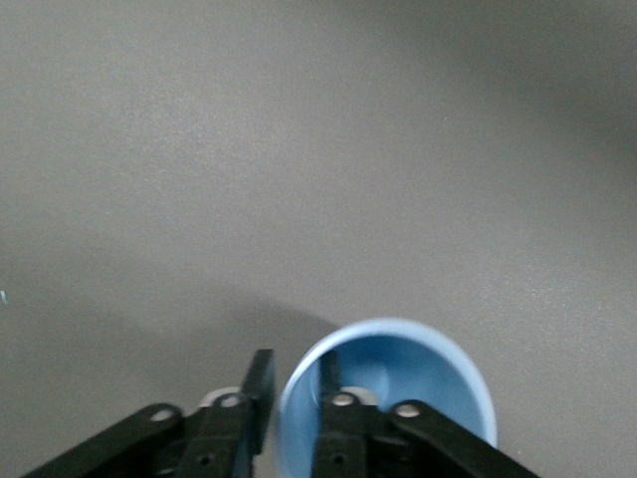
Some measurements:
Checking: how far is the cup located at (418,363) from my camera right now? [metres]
0.203
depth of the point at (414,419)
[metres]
0.107
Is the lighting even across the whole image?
No, there are soft shadows, with darker areas at the upper right and lower left.
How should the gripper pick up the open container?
Pinch its wall gently between the fingers.
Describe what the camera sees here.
A black two-fingered gripper reaches in from the bottom of the view, with one finger over the opening of a light blue cup. The rest of the view is a mostly bare grey surface with soft shadows, plus a tiny pale speck at the left edge.
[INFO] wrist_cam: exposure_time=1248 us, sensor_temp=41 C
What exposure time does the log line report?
The log line reports an exposure time of 1248 us.
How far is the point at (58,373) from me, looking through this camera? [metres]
0.236
